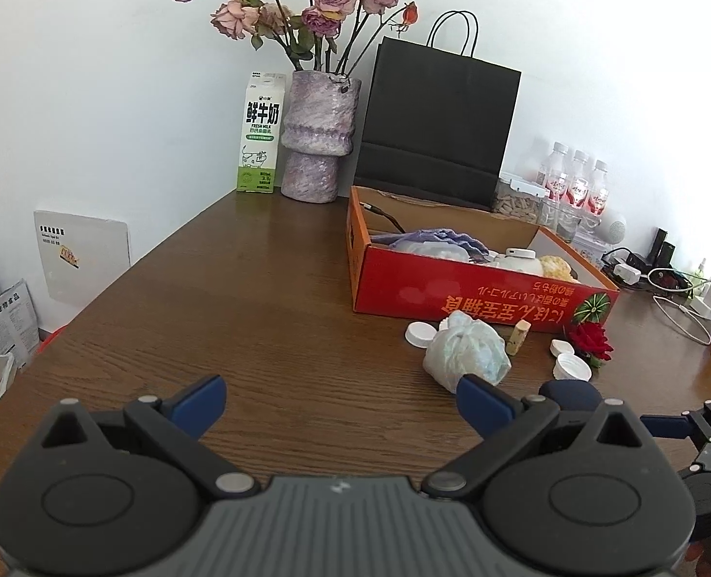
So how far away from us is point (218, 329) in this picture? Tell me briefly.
Somewhere near 29.7 cm.
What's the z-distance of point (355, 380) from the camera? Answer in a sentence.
That's 27.5 cm.
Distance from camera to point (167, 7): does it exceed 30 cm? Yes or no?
yes
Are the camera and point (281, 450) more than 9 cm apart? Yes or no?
yes
